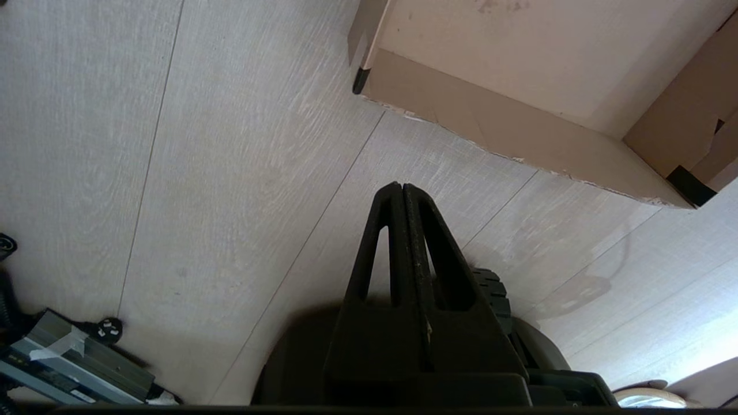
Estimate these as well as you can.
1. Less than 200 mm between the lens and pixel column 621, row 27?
Nope
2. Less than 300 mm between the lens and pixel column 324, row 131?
Nope
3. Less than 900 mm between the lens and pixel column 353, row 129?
Yep
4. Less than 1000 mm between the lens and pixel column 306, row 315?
Yep
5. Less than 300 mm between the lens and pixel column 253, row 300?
Nope
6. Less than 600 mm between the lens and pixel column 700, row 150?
Yep
